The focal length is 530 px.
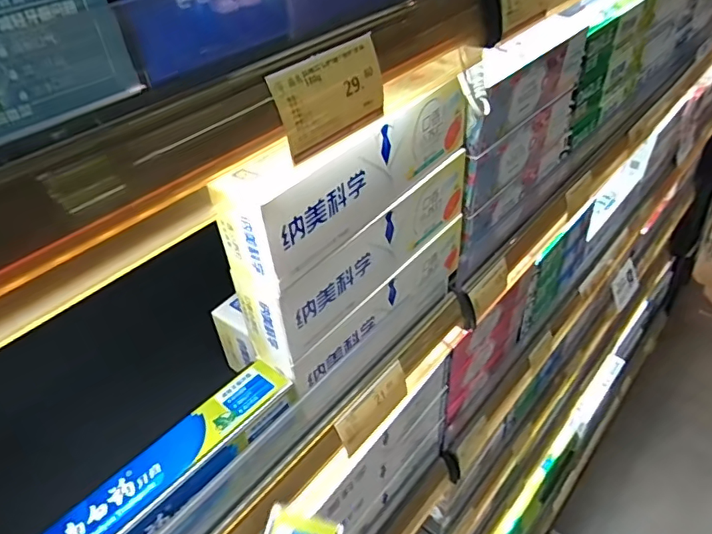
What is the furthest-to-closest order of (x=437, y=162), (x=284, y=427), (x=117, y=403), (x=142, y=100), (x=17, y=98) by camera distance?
(x=117, y=403), (x=437, y=162), (x=284, y=427), (x=142, y=100), (x=17, y=98)

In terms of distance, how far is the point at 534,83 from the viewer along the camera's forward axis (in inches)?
17.00

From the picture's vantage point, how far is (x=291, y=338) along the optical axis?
12.45 inches

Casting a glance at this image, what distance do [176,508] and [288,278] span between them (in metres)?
0.144

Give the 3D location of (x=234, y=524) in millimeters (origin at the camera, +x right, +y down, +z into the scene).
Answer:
(-75, 160, 330)

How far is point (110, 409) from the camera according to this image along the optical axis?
506mm

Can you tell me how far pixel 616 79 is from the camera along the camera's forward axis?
0.636 metres

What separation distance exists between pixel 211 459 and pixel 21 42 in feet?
0.765

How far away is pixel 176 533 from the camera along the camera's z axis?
30.1 cm

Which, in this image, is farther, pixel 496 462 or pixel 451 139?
pixel 496 462

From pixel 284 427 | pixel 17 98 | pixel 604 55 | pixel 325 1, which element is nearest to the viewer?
pixel 17 98

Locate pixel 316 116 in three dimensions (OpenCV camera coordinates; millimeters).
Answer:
(-17, -65, 231)

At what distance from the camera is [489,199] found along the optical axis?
46.4 centimetres

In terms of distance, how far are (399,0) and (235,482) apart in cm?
28.6

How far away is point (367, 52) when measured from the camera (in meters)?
0.248

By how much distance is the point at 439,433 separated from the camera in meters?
0.611

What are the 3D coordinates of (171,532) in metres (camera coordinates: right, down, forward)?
(-0.104, 0.149, 0.299)

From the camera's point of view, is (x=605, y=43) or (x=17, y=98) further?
(x=605, y=43)

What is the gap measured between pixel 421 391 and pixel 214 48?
0.387 meters

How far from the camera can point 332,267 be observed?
324 millimetres

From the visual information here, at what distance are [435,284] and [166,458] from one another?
0.244 m

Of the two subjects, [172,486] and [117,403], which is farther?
[117,403]

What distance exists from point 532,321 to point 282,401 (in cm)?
50.7
